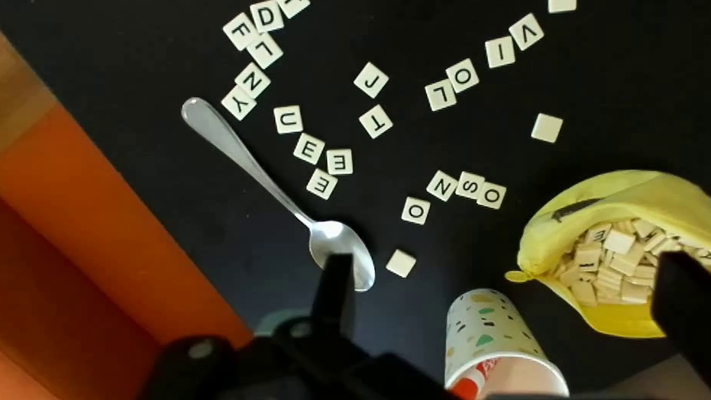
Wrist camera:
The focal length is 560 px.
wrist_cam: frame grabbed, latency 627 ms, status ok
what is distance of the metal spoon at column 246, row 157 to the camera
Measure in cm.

43.5

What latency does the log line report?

627 ms

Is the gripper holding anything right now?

No, its dark jaws are apart and don't appear to be holding anything.

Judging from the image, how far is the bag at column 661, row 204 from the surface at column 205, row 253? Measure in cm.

35.3

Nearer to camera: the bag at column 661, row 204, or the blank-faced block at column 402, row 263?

bag

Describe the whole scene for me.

A dark surface is seen from above, with small pale tiles scattered over it, most of them marked with letters. A metal spoon, a patterned cup and an open yellow pouch full of more tiles are also there. An orange area fills the left side, and dark gripper parts show at the edges.

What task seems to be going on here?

Probably sorting or arranging letter tiles

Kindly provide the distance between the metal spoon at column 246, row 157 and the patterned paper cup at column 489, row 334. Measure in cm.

22.4

